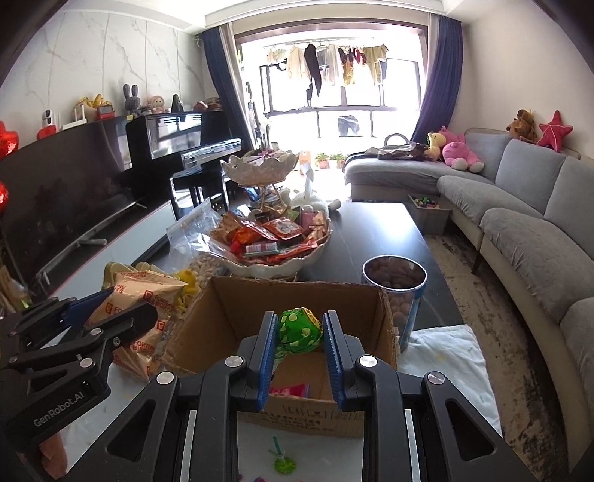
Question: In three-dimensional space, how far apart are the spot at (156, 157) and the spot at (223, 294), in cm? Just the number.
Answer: 167.5

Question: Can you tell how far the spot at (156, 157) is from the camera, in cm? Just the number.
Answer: 146.0

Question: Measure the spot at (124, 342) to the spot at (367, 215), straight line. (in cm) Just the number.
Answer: 83.8

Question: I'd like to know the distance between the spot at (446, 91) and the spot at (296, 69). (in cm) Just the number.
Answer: 198.4

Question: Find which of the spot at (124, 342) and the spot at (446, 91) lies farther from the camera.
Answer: spot at (446, 91)

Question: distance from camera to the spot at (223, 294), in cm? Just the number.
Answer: 31.5

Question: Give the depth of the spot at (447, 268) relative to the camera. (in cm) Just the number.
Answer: 112.3

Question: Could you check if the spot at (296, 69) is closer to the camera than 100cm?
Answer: no

